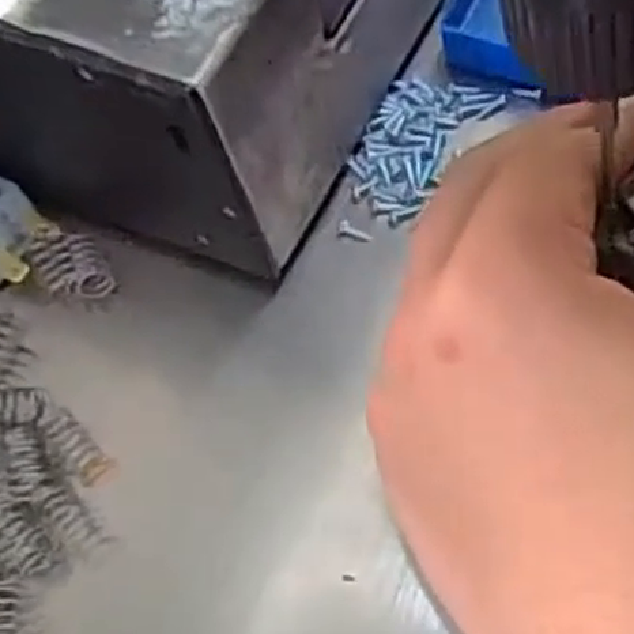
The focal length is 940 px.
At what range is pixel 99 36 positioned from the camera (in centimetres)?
21.3

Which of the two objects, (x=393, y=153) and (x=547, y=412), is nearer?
(x=547, y=412)

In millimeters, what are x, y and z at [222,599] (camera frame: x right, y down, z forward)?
(-47, 140, 457)

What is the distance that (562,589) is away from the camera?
0.522 feet

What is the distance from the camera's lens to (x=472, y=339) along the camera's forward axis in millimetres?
165

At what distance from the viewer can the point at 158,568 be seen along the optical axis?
0.46 m

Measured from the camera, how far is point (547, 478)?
159 mm

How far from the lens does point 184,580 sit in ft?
1.51

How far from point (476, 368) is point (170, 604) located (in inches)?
13.07

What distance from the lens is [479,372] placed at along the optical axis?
0.16 metres

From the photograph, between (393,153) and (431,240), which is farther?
(393,153)

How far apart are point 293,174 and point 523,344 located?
0.352ft

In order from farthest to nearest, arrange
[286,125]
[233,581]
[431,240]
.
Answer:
1. [233,581]
2. [286,125]
3. [431,240]

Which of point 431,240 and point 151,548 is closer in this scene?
point 431,240

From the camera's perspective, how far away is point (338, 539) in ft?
1.58

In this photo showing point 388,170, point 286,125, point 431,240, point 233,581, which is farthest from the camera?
point 233,581

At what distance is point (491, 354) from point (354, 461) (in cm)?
34.1

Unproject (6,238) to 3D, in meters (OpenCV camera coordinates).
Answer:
(-0.088, -0.021, 0.284)

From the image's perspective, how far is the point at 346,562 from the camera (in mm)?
477

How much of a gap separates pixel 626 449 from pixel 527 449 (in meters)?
0.02

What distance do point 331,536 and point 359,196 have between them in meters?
0.25

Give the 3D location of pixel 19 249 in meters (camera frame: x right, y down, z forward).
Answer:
(-0.085, -0.018, 0.285)

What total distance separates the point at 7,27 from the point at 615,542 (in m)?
0.17
